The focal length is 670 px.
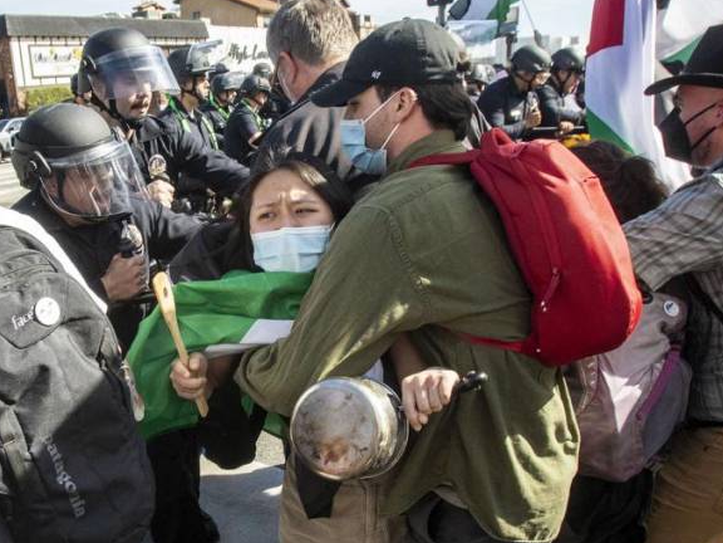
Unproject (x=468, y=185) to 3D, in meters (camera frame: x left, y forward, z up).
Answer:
(-0.23, 1.48, 0.19)

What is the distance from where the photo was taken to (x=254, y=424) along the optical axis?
1991 mm

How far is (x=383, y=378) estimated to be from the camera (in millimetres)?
1620

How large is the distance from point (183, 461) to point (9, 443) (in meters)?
1.51

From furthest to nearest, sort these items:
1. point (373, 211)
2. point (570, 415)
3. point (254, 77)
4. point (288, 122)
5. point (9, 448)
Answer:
point (254, 77), point (288, 122), point (570, 415), point (373, 211), point (9, 448)

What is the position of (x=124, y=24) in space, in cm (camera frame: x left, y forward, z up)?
(1249, 3337, 1306)

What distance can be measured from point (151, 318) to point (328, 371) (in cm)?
58

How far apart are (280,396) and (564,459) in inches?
26.2

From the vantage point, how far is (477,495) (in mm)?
1523

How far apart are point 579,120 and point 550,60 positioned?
33.1 inches

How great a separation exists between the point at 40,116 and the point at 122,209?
467 millimetres

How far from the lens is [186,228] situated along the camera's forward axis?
276 cm

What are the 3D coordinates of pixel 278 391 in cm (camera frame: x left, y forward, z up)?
(18, 144, -26)

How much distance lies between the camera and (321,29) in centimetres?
274

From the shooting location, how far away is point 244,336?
1.60m

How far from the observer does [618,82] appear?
3.06 meters

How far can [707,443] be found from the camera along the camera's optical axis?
220 centimetres

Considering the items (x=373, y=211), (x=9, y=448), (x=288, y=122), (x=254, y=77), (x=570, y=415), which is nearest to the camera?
(x=9, y=448)

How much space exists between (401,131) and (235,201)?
1.77 ft

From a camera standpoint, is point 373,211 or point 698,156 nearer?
point 373,211

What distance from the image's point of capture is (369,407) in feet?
4.25

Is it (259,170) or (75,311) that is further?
(259,170)

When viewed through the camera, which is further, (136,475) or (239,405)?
(239,405)
